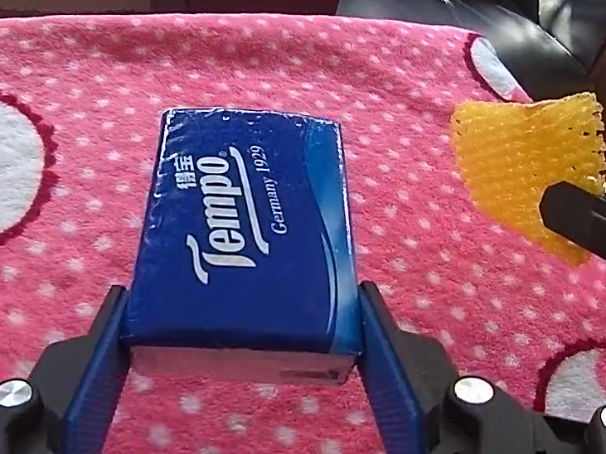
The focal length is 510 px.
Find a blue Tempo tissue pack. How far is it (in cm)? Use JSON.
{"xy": [242, 287], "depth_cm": 11.1}
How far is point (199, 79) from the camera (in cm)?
29.8
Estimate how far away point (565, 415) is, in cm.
17.5
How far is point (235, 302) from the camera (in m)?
0.108
